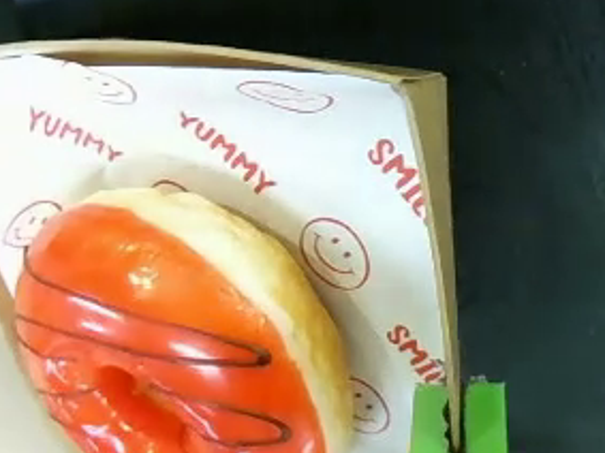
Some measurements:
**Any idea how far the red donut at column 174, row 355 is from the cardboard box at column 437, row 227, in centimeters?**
About 5.8 cm

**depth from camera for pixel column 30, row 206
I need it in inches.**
About 6.8 in

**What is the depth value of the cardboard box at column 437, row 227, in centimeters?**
About 14.2 cm

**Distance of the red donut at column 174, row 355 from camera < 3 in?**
Nope

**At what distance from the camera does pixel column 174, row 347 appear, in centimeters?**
About 15.2 cm

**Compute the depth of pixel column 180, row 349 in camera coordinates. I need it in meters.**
About 0.152 m

